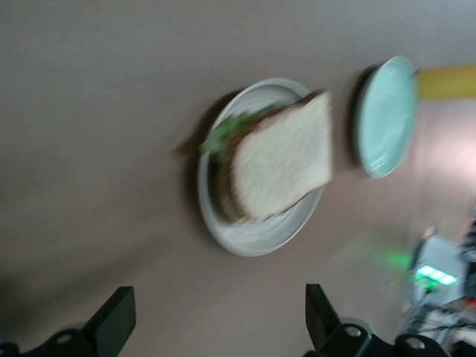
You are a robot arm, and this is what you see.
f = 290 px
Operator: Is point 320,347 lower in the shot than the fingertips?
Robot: Yes.
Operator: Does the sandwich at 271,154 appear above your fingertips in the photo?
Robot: Yes.
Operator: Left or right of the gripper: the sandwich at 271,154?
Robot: The sandwich at 271,154 is positioned to the gripper's right.
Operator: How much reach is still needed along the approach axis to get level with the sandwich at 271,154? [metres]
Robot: Counting only the direction the gripper points, the sandwich at 271,154 is ahead of the jaw tips by 0.134m.
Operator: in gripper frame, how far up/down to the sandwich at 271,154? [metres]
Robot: The up/down move of the end effector in its own frame that lines it up with the sandwich at 271,154 is 0.078m up.
